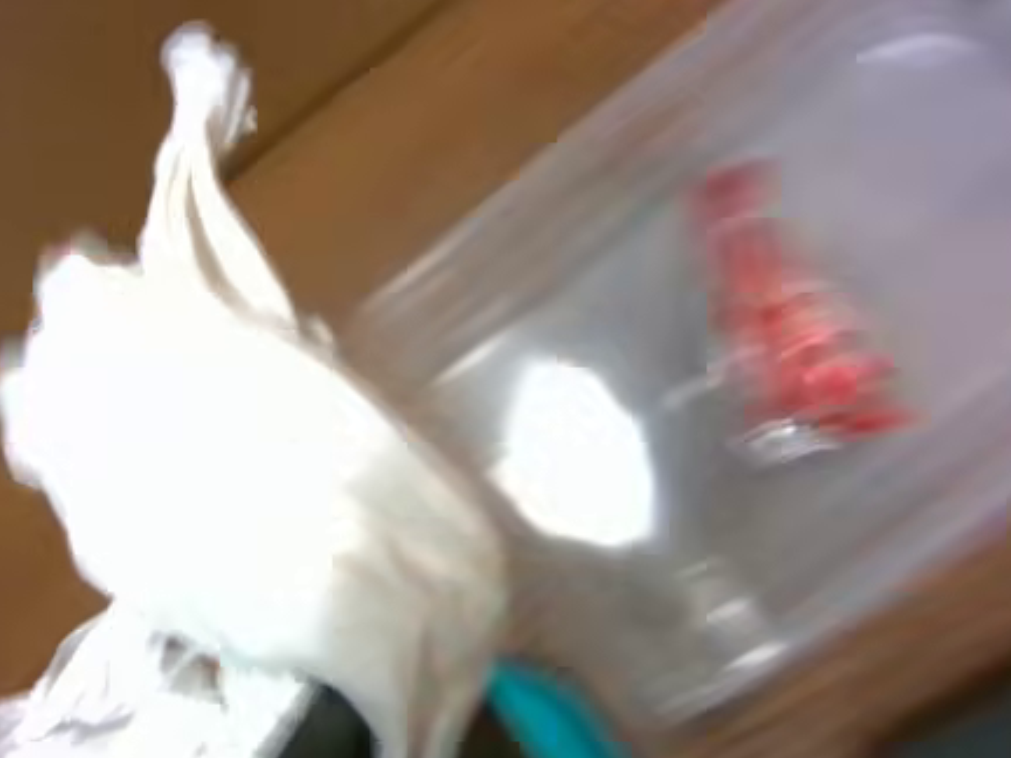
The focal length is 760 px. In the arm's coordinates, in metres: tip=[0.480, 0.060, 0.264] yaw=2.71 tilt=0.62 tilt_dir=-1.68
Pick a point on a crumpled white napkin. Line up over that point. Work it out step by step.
Crumpled white napkin: at (244, 499)
Where the gripper would land: (531, 573)
Error right in the image ≈ -0.012 m
Error up in the image ≈ 0.023 m
Image right, in the arm's axes = (cos(yaw), sin(yaw)) = (cos(2.71), sin(2.71)) = (-0.908, 0.418)
Image up, in the arm's axes = (-sin(yaw), cos(yaw)) = (-0.418, -0.908)
Move = error right · image right + error up · image up = -0.012 · (-0.908, 0.418) + 0.023 · (-0.418, -0.908) = (0.001, -0.026) m
Target = tip + move = (0.480, 0.060) + (0.001, -0.026) = (0.481, 0.034) m
Length of the move = √(0.001² + (-0.026)²) = 0.026 m
Lined up to begin with (within 0.02 m)? 0.026 ≥ 0.02, so no
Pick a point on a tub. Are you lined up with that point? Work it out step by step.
Tub: at (970, 298)
Where the gripper would land: (531, 573)
Error right in the image ≈ 0.193 m
Error up in the image ≈ 0.122 m
Image right, in the arm's axes = (cos(yaw), sin(yaw)) = (cos(2.71), sin(2.71)) = (-0.908, 0.418)
Image up, in the arm's axes = (-sin(yaw), cos(yaw)) = (-0.418, -0.908)
Move = error right · image right + error up · image up = 0.193 · (-0.908, 0.418) + 0.122 · (-0.418, -0.908) = (-0.226, -0.030) m
Target = tip + move = (0.480, 0.060) + (-0.226, -0.030) = (0.254, 0.030) m
Length of the move = √((-0.226)² + (-0.030)²) = 0.228 m
Lined up (within 0.02 m)? 0.228 ≥ 0.02, so no
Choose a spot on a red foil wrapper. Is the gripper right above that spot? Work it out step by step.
Red foil wrapper: at (792, 345)
Where the gripper would land: (531, 573)
Error right in the image ≈ 0.120 m
Error up in the image ≈ 0.104 m
Image right, in the arm's axes = (cos(yaw), sin(yaw)) = (cos(2.71), sin(2.71)) = (-0.908, 0.418)
Image up, in the arm's axes = (-sin(yaw), cos(yaw)) = (-0.418, -0.908)
Move = error right · image right + error up · image up = 0.120 · (-0.908, 0.418) + 0.104 · (-0.418, -0.908) = (-0.152, -0.044) m
Target = tip + move = (0.480, 0.060) + (-0.152, -0.044) = (0.328, 0.016) m
Length of the move = √((-0.152)² + (-0.044)²) = 0.158 m
Lined up (within 0.02 m)? 0.158 ≥ 0.02, so no
